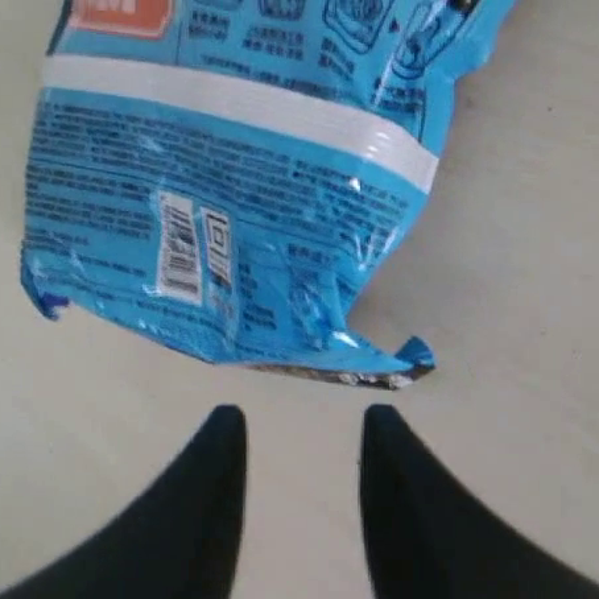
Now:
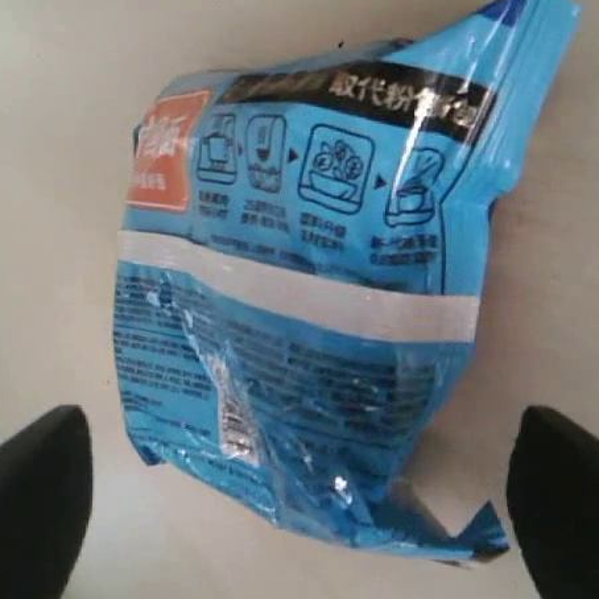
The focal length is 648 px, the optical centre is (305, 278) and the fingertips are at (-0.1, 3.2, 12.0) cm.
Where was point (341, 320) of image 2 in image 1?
[350, 145]
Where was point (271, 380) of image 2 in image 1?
[270, 193]
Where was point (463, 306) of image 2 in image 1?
[429, 161]
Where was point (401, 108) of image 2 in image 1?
out of view
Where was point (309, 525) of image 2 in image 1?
[271, 343]
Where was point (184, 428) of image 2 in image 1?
[111, 267]
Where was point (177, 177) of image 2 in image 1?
out of view
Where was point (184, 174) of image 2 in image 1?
out of view
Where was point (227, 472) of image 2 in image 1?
[160, 313]
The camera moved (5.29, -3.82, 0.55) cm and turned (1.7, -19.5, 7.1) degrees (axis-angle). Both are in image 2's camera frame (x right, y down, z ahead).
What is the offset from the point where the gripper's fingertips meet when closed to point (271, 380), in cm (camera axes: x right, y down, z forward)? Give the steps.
In image 1: (270, 193)
Lens distortion: small
Without the rotation = (270, 193) rotated by (-1.7, 19.5, -7.1) degrees = (485, 201)
Shift in x = 485 − 271 = 214 px
Pixels from centre = 485 − 305 = 180 px
Depth = (focal length × move right − pixels from centre × move ahead) / shift = (648 × 5.29 − 180 × 0.55) / 214 = (3427.92 − 99) / 214 = 3328.92 / 214 = 15.6 cm
Right of the camera = (x − centre x) × depth / focal length = (271 − 305) × 15.6 / 648 = -0.8 cm
Down from the camera = (y − centre y) × depth / focal length = (380 − 278) × 15.6 / 648 = 2.5 cm
From the fingertips = (right, down, depth) − fingertips = (-0.8, 2.5, 15.6) − (-0.1, 3.2, 12.0) = (-0.7, -0.7, 3.6) cm
Between the fingers? no
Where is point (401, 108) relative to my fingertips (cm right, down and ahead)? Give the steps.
In image 1: out of view, so can't triangulate
Estimated depth ≈ 12.8 cm
Right of the camera = (x − centre x) × depth / focal length = (401 − 305) × 12.8 / 648 = 1.9 cm
Down from the camera = (y − centre y) × depth / focal length = (108 − 278) × 12.8 / 648 = -3.4 cm
From the fingertips = (right, down, depth) − fingertips = (1.9, -3.4, 12.8) − (-0.1, 3.2, 12.0) = (2.0, -6.6, 0.8) cm
Between the fingers? no
